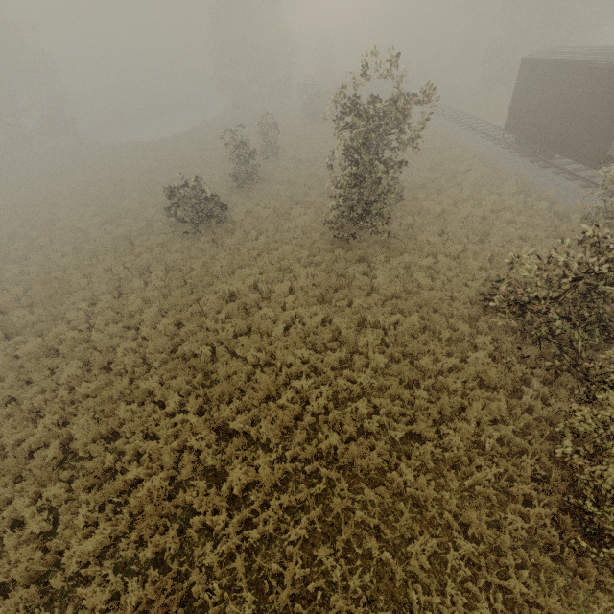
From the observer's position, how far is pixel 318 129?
108 ft

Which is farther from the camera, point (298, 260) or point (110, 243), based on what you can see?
point (110, 243)

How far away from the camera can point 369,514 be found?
21.2 feet

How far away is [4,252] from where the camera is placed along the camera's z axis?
18391mm

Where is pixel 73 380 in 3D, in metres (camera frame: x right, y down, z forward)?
(-7.45, 2.34, 9.79)

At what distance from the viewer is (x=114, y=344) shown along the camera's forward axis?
1110 cm

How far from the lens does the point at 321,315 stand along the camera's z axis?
1059 centimetres

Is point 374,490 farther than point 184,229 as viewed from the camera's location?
No

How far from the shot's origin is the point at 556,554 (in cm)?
565

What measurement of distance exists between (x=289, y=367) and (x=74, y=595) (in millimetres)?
6610

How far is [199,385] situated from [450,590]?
760 cm

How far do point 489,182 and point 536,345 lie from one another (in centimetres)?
1226

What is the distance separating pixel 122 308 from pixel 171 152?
92.8 feet

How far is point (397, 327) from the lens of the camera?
991 cm

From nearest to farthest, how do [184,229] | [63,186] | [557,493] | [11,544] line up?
[557,493] → [11,544] → [184,229] → [63,186]

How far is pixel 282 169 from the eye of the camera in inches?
927

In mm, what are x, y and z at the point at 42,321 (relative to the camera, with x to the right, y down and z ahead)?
(-11192, 630, 13000)

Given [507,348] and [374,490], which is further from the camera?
[507,348]

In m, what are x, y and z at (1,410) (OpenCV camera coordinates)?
(-9.26, 3.13, 9.30)

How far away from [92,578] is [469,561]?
7.45 meters

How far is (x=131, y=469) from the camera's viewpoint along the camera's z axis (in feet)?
24.5

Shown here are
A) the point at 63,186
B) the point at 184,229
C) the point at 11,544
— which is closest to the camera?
the point at 11,544
